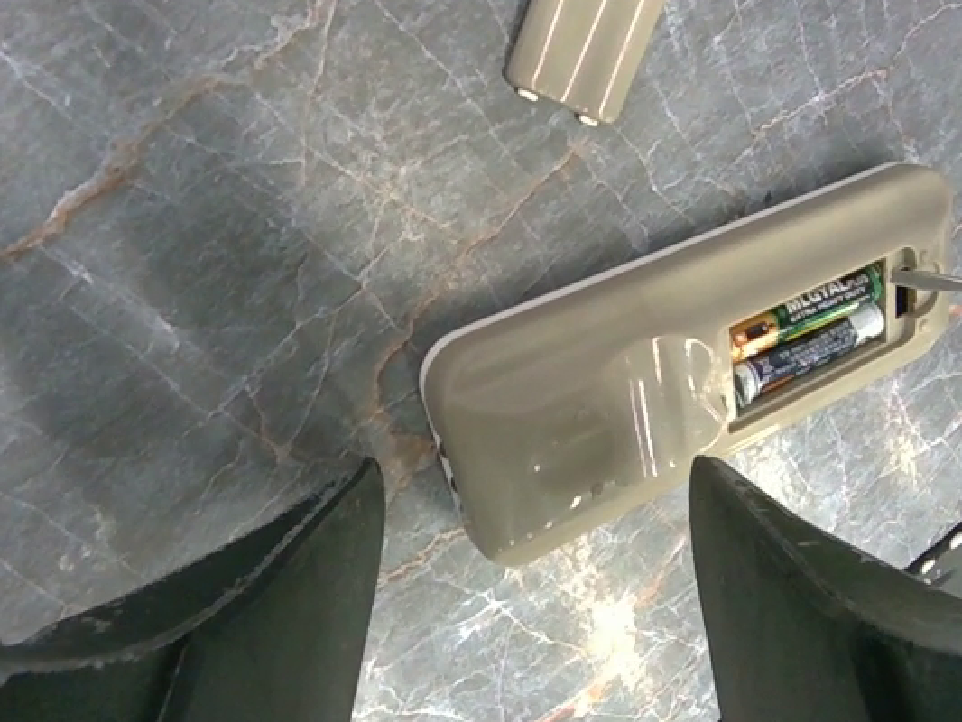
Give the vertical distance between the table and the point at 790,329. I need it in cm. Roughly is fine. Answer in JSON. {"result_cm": 2}
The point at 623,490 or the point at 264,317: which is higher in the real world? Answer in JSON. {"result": "point at 623,490"}
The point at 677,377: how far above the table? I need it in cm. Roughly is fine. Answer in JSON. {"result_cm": 2}
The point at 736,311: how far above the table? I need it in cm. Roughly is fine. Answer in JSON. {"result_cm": 2}
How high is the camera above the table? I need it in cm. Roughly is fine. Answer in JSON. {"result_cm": 14}
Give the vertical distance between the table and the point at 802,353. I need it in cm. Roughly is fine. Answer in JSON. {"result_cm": 2}
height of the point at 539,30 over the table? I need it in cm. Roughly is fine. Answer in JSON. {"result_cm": 0}
